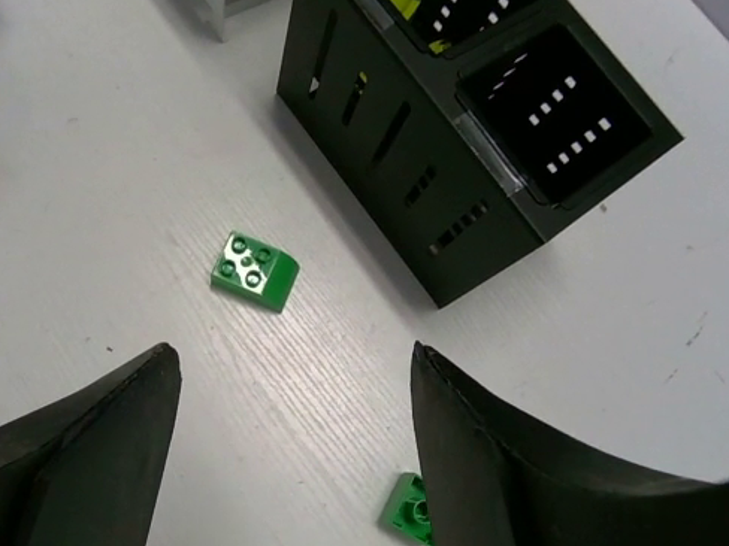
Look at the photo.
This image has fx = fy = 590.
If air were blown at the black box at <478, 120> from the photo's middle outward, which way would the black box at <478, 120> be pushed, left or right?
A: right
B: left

A

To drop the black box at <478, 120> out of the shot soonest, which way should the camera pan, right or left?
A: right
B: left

B

